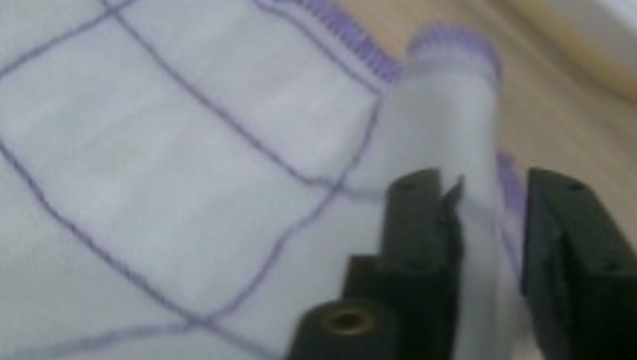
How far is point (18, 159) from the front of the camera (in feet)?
0.56

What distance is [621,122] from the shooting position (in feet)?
0.56

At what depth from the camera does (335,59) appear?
0.18 m

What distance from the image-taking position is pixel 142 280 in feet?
0.52

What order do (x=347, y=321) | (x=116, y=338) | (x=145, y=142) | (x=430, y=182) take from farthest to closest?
(x=145, y=142)
(x=116, y=338)
(x=430, y=182)
(x=347, y=321)

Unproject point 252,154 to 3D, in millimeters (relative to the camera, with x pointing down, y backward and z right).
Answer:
(-7, -170, -17)

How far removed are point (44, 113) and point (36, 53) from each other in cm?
2.0

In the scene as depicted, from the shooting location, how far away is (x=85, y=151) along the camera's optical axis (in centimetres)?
17.2

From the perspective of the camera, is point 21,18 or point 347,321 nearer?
point 347,321

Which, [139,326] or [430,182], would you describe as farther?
[139,326]

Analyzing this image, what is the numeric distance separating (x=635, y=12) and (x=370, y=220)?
90mm

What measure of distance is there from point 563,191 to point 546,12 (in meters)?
0.10

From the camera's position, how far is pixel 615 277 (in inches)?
2.70

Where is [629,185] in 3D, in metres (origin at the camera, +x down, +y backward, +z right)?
(0.002, -0.162, 0.086)

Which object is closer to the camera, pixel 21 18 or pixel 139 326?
pixel 139 326

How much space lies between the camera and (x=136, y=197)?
167 millimetres

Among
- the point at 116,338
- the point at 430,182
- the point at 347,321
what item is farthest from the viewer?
the point at 116,338

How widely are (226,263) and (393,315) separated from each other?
0.310 feet

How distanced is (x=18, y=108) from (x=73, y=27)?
28 mm

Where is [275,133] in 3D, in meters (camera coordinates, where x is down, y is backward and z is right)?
(-0.012, -0.172, -0.011)

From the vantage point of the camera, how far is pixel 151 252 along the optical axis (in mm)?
161

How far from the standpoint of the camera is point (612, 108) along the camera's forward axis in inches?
6.78

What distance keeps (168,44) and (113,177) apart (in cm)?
4.2
